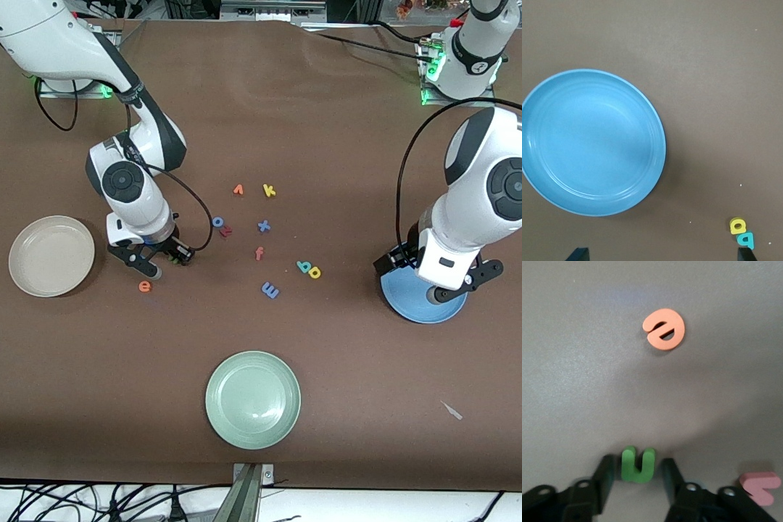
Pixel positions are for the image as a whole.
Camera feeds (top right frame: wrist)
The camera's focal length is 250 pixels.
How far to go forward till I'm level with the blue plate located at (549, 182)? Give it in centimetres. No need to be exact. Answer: 19 cm from the fingertips.
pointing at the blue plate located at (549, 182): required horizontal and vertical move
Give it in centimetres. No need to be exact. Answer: 17 cm to the left and 1 cm up, roughly.
